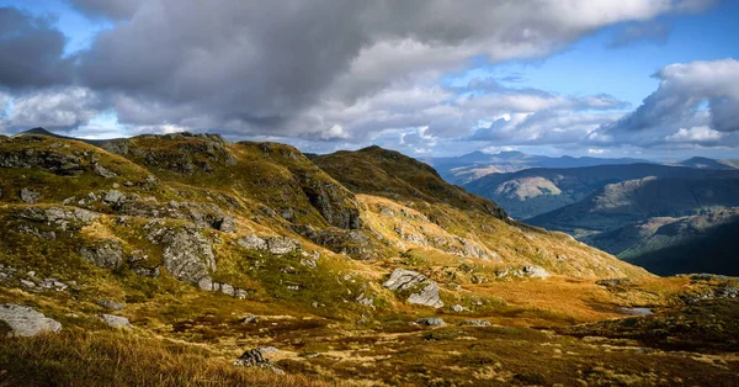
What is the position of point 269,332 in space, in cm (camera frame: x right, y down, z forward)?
(-2033, 2806, 7500)

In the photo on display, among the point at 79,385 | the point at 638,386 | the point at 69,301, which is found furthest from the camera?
the point at 69,301

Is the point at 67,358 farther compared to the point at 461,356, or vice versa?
the point at 461,356

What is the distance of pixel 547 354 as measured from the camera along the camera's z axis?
56.4 m

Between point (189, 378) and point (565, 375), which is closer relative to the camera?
point (189, 378)

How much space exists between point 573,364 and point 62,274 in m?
98.3

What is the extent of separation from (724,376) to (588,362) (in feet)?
51.6

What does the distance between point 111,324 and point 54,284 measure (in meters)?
35.4

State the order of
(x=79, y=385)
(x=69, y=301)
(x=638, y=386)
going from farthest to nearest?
(x=69, y=301)
(x=638, y=386)
(x=79, y=385)

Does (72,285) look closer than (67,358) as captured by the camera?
No

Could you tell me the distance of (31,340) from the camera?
15.4 metres

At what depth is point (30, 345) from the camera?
14664 millimetres

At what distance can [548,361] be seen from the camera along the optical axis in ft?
169

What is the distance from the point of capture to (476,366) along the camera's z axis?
48.2 meters

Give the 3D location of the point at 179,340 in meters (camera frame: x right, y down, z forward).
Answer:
(-29.43, 22.76, 57.28)

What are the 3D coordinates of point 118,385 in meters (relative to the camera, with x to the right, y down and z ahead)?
(-8.51, 6.50, 12.58)

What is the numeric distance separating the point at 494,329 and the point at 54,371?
78.3 metres

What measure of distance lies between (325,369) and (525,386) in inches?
915

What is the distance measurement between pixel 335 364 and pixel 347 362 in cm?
208

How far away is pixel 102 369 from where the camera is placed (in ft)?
45.3

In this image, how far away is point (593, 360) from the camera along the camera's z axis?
52.4 meters

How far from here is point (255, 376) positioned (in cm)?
1611

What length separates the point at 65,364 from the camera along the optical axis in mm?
13469
